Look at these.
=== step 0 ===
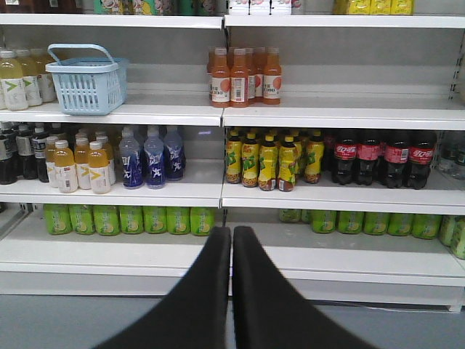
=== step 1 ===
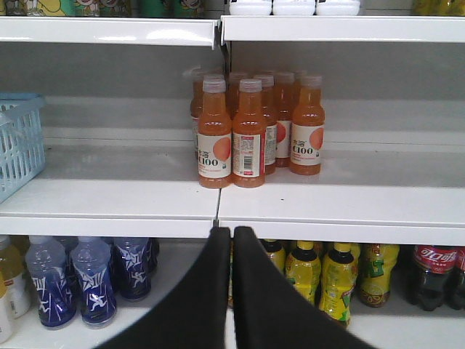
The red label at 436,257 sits 2.4 ft from the camera.
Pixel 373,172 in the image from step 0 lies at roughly 4.4 ft from the camera.
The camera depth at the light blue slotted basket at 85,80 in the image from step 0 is 3.2 ft.
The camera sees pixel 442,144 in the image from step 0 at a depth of 4.9 ft.
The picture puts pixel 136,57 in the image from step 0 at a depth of 4.3 ft.
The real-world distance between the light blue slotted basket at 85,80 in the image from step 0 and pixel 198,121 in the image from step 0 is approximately 1.1 ft.
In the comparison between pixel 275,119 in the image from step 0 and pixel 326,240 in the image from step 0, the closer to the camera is pixel 275,119 in the image from step 0.
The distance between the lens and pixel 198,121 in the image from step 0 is 3.3 ft.
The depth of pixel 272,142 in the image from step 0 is 4.2 ft.
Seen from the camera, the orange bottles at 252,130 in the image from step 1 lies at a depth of 2.1 ft.
